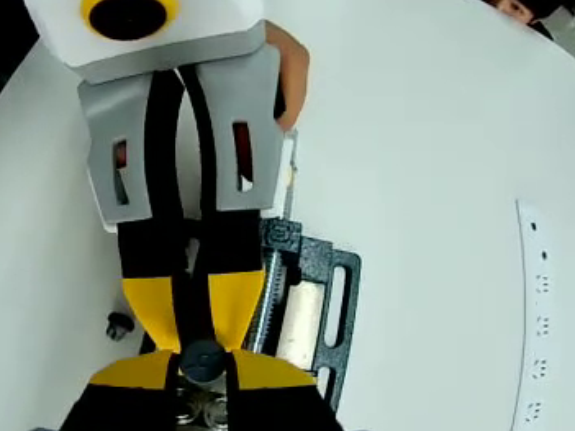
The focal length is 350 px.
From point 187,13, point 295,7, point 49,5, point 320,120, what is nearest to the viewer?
point 49,5

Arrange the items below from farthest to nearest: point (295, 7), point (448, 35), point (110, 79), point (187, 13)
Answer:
point (448, 35) > point (295, 7) > point (110, 79) > point (187, 13)

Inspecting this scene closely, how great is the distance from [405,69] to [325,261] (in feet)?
0.839

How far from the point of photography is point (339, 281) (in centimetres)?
25.0

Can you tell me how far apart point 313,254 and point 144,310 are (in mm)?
128

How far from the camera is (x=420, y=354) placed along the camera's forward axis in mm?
241

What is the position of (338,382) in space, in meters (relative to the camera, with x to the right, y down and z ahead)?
(0.040, 0.113, 0.217)

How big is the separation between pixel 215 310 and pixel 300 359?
0.317ft

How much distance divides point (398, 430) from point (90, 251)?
0.883 feet

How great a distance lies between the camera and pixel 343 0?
395 millimetres

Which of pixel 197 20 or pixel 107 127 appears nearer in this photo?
pixel 197 20

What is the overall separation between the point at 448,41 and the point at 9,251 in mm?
559

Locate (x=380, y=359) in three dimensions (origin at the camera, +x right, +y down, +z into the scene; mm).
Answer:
(73, 105, 234)

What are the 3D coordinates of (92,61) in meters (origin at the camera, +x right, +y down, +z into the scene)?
(-0.068, -0.056, 0.102)

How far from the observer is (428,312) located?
0.836 feet

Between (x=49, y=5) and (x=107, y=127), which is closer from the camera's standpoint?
(x=49, y=5)

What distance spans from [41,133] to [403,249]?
1.089 ft

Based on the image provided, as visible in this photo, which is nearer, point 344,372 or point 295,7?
point 344,372

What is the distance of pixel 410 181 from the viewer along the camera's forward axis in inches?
11.67

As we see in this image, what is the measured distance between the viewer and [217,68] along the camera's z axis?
124 millimetres

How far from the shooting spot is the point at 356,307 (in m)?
0.240

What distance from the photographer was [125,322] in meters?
0.203

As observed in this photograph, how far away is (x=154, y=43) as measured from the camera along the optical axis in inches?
3.95
